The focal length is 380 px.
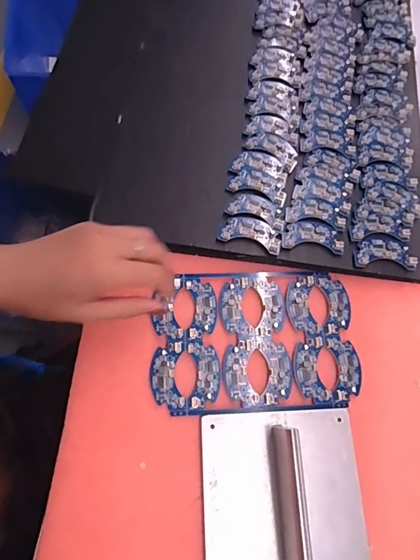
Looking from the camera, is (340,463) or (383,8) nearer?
(340,463)

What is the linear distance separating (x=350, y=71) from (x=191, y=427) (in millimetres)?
470

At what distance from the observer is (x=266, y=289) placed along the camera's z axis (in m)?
0.394

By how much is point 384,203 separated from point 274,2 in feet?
1.101

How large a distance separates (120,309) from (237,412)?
150 mm

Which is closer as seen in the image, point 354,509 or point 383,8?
point 354,509

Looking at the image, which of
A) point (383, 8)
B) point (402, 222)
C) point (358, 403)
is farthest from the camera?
point (383, 8)

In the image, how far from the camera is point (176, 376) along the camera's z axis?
360mm

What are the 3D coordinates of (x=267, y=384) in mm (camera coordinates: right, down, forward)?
(56, 101, 363)

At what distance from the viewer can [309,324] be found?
385 millimetres

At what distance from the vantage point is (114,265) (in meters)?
0.276

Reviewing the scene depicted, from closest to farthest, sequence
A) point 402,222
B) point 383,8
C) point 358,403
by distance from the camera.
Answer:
1. point 358,403
2. point 402,222
3. point 383,8

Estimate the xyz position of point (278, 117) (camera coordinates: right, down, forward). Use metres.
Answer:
(0.082, -0.194, 0.448)

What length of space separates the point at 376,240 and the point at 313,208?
7.4 cm

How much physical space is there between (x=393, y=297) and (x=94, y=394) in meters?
0.324

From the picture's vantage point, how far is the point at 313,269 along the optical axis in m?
0.403

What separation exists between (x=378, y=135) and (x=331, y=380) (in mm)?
298

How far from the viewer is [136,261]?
0.933 ft

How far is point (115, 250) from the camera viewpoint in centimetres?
27.9

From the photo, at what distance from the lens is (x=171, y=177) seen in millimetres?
641

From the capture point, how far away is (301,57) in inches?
19.13

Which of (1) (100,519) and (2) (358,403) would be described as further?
(2) (358,403)

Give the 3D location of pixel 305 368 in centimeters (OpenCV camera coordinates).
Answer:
(9.5, 8.8, 37.0)
